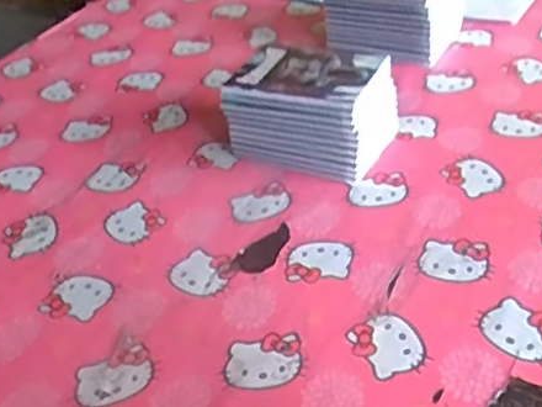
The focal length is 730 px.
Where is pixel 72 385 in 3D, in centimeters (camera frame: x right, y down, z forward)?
(-21.5, 19.6, 79.0)

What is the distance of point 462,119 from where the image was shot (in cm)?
113.6

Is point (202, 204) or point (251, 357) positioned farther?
point (202, 204)

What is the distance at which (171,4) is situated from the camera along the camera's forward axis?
5.554 feet

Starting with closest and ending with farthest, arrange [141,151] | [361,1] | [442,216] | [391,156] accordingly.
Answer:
1. [442,216]
2. [391,156]
3. [141,151]
4. [361,1]

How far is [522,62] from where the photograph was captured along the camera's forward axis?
1.289 meters

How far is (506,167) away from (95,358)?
1.992 feet

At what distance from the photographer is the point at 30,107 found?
4.405ft

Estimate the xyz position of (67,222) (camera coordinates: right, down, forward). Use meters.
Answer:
(-0.291, 0.027, 1.043)

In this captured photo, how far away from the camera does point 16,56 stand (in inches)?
59.81

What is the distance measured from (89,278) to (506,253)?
20.48 inches

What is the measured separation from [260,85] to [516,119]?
397 millimetres

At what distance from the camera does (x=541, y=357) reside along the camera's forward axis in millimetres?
745

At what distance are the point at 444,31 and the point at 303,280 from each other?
2.219 ft

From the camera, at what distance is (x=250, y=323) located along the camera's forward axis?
82.5cm

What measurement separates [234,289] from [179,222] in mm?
172

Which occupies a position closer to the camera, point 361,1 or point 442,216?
point 442,216

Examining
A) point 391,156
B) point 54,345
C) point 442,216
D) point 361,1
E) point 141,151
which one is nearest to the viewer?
point 54,345

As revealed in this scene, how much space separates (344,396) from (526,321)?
22.2 cm

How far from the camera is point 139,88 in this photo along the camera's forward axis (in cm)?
136.5

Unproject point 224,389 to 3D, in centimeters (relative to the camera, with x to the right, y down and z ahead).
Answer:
(-4.8, 19.2, 75.5)

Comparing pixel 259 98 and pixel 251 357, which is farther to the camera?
pixel 259 98

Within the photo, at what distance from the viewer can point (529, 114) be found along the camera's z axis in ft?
3.667
